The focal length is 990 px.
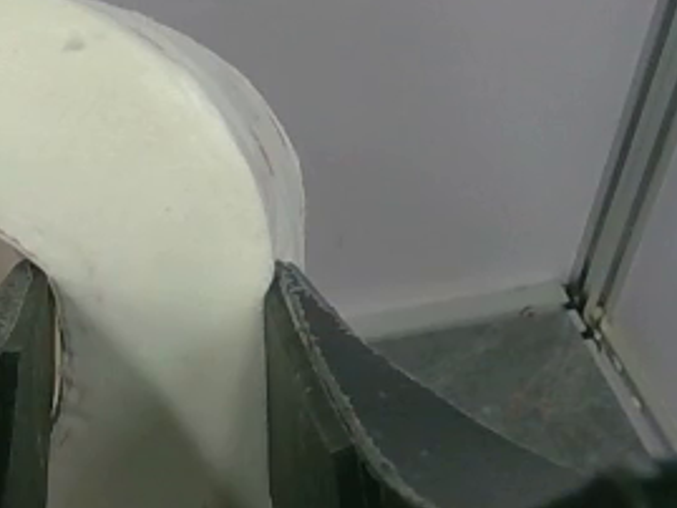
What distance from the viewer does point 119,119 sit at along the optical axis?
128 millimetres

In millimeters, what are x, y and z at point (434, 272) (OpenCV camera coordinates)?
(73, 13, 808)

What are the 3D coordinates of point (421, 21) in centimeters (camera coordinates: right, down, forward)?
(5.1, -14.6, 62.0)

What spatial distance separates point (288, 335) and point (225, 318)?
0.065 feet

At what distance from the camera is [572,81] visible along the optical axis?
69.6 cm

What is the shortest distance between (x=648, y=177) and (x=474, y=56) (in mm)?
181

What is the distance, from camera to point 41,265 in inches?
5.17

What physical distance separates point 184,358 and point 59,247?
2.3 cm

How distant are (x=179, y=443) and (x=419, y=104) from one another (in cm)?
55.2

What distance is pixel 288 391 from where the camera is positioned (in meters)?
0.114

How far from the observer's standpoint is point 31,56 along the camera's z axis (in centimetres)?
12.5

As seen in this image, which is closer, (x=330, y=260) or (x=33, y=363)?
(x=33, y=363)

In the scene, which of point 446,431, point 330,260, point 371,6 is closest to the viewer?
point 446,431

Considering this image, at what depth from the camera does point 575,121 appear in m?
0.724

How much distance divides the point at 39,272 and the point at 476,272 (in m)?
0.703

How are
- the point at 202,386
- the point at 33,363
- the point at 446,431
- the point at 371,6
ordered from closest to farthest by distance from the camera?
the point at 446,431, the point at 33,363, the point at 202,386, the point at 371,6

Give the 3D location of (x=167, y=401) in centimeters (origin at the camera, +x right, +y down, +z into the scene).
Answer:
(-2.4, 2.0, 13.6)

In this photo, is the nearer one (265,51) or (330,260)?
(265,51)

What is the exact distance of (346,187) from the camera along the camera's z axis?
711 millimetres

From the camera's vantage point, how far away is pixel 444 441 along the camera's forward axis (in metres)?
0.087

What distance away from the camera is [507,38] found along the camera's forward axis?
650 mm

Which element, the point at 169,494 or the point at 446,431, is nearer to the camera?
the point at 446,431

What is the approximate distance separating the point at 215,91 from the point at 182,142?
0.011 meters
